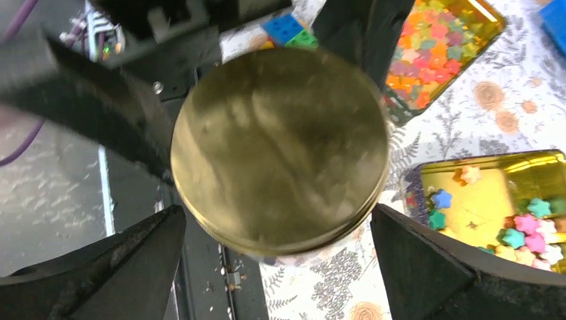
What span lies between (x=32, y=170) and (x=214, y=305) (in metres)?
0.27

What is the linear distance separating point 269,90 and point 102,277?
0.08 meters

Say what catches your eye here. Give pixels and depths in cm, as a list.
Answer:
- candies (529, 229): 37.8 cm
- open gold tray (483, 206): 39.7 cm

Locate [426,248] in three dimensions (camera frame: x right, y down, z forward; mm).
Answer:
(41, 25, 93)

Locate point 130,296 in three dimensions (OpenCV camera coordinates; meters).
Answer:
(-0.045, 0.041, 0.095)

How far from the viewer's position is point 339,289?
37.3 cm

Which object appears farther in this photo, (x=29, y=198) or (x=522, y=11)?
(x=522, y=11)

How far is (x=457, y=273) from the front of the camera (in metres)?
0.08

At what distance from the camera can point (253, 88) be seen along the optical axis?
128 millimetres

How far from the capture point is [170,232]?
12.8 centimetres

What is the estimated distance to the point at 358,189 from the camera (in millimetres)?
111

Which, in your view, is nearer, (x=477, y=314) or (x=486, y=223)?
(x=477, y=314)

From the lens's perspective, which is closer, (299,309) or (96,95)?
(96,95)

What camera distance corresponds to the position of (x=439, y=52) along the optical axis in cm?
43.0

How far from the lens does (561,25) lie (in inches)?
16.40

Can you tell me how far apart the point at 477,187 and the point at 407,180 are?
0.10 m

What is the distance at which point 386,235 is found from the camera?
0.414 ft

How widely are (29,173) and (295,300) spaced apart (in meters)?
0.35
